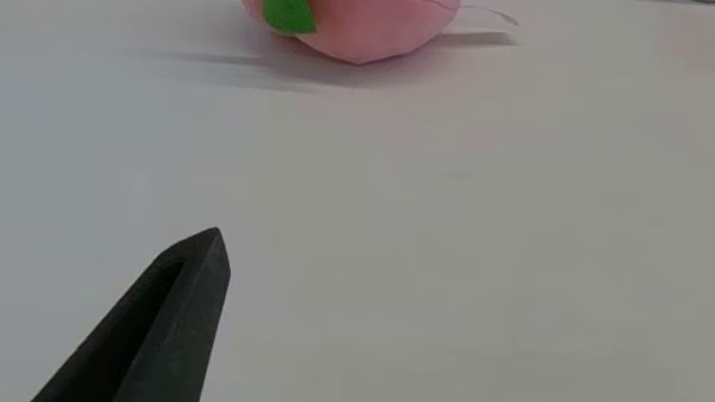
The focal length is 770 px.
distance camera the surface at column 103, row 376 The photo places the surface at column 103, row 376 at a depth of 0.093 metres.
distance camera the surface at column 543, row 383 The photo places the surface at column 543, row 383 at a depth of 0.244 metres.
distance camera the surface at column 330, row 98 The photo places the surface at column 330, row 98 at a depth of 0.409 metres.
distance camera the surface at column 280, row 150 The photo places the surface at column 280, row 150 at a depth of 0.365 metres.
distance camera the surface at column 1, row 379 The photo places the surface at column 1, row 379 at a depth of 0.254 metres.
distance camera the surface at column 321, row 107 The photo places the surface at column 321, row 107 at a depth of 0.402 metres.
